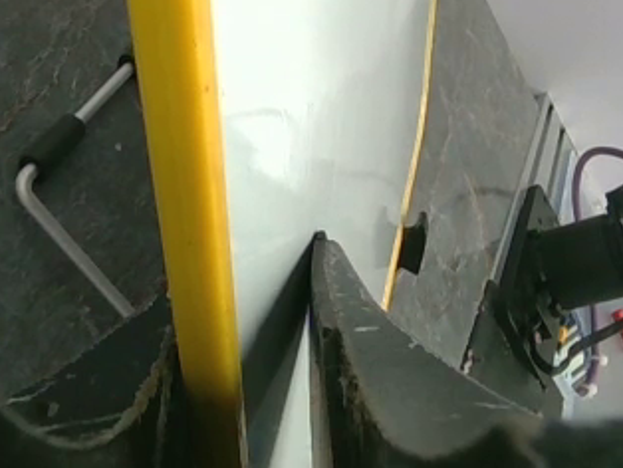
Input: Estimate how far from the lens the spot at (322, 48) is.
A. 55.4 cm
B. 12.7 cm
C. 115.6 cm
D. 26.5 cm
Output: B
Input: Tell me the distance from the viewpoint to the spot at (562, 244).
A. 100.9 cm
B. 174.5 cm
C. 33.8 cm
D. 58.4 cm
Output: D
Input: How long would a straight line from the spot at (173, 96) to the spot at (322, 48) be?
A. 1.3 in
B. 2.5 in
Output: B
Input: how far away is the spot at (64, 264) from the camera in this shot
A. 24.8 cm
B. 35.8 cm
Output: A
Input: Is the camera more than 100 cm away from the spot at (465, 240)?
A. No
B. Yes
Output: A
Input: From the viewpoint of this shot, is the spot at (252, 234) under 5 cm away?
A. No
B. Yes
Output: A
